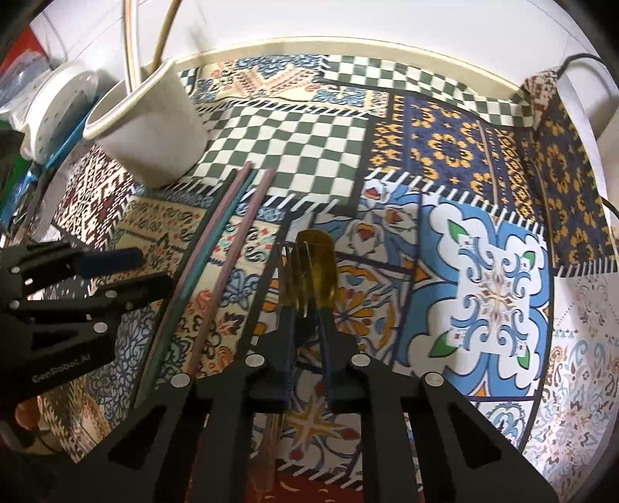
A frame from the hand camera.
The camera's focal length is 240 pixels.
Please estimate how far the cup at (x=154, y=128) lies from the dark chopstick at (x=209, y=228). Approx. 8.9 cm.
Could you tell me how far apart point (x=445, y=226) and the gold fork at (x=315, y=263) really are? Approx. 9.1 cm.
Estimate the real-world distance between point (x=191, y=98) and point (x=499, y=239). Approx. 36.0 cm.
